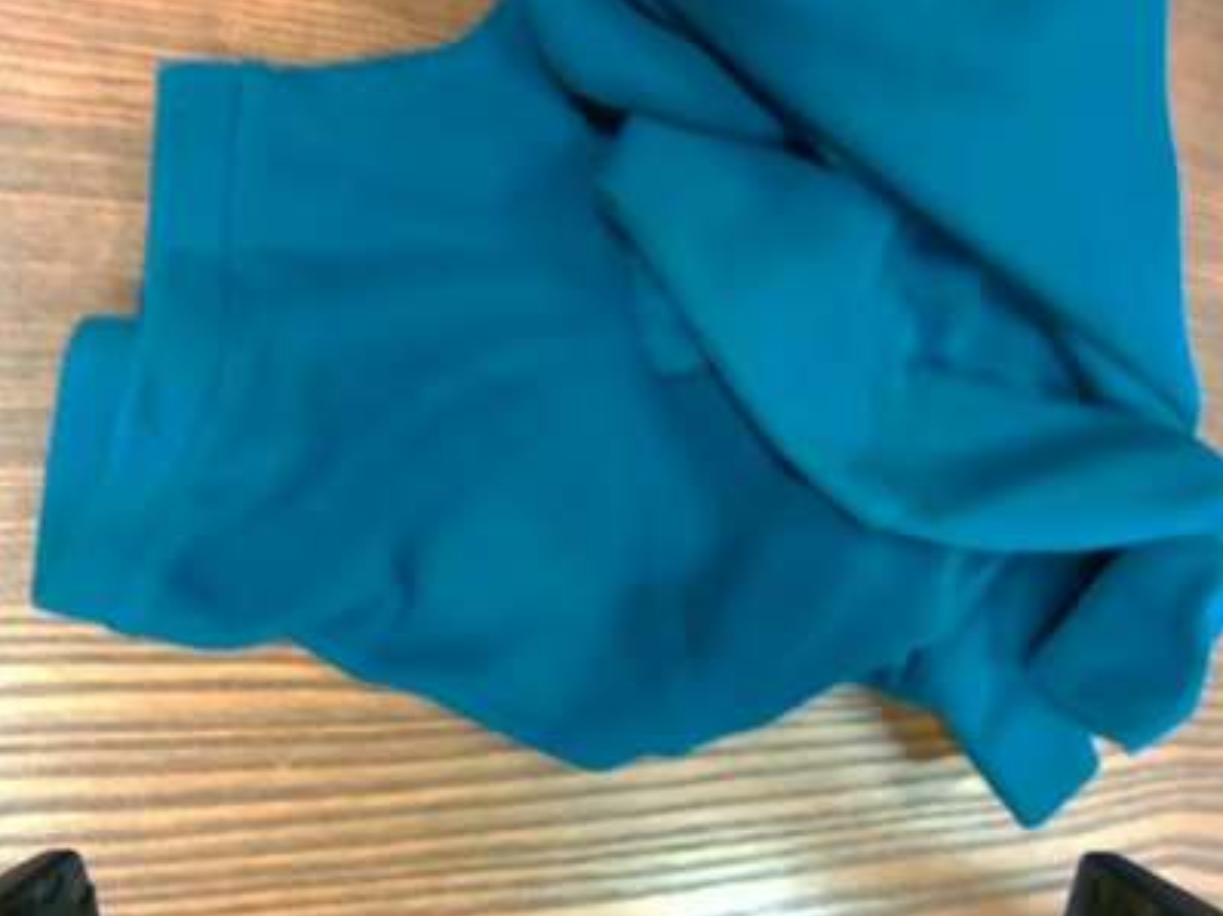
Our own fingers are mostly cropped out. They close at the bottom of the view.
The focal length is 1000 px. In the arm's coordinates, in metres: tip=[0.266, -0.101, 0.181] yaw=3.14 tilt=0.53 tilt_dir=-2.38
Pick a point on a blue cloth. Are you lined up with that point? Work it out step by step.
Blue cloth: at (631, 407)
Where the gripper would land: (319, 614)
Error right in the picture ≈ 0.092 m
Error up in the picture ≈ 0.055 m
Picture right, in the arm's axes = (cos(yaw), sin(yaw)) = (cos(3.14), sin(3.14)) = (-1.000, 0.002)
Picture up, in the arm's axes = (-sin(yaw), cos(yaw)) = (-0.002, -1.000)
Move = error right · picture right + error up · picture up = 0.092 · (-1.000, 0.002) + 0.055 · (-0.002, -1.000) = (-0.092, -0.055) m
Goal = tip + move = (0.266, -0.101) + (-0.092, -0.055) = (0.174, -0.156) m
Length of the move = √((-0.092)² + (-0.055)²) = 0.107 m
Lined up (within 0.02 m)? 0.107 ≥ 0.02, so no
